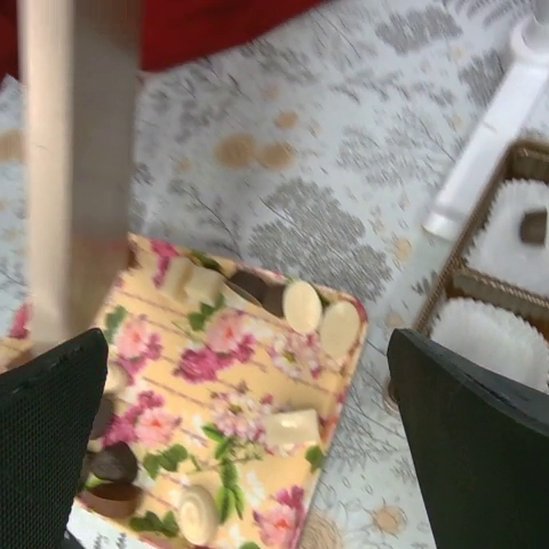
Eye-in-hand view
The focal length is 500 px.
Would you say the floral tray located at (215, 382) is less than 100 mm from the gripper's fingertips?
no
